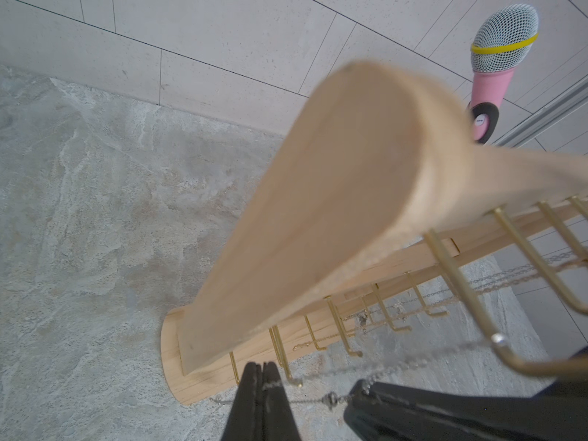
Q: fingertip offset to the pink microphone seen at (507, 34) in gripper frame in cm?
Your fingertips get to the pink microphone seen at (507, 34) if you move the hand 23.7 cm right, 14.0 cm up and 23.3 cm forward.
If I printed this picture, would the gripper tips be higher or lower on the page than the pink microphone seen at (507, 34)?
In the picture, the gripper tips appear lower than the pink microphone seen at (507, 34).
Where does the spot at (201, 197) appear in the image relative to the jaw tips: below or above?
In the image, the spot at (201, 197) is above the jaw tips.
